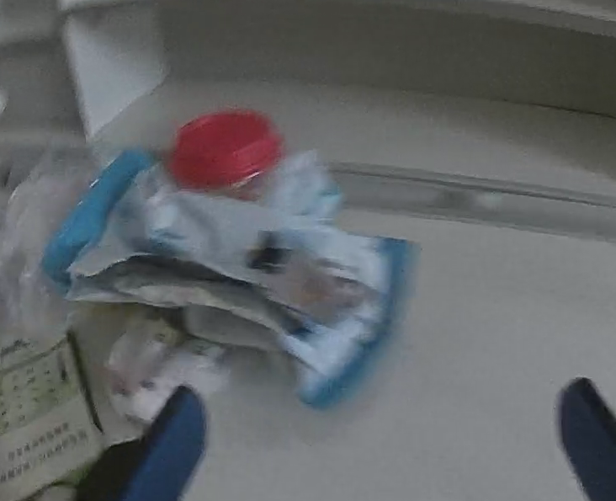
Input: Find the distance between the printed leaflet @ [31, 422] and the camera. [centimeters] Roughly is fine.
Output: 21 centimeters.
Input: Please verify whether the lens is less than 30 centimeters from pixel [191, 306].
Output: Yes.
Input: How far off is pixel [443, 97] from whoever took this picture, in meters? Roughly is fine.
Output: 0.47 meters.
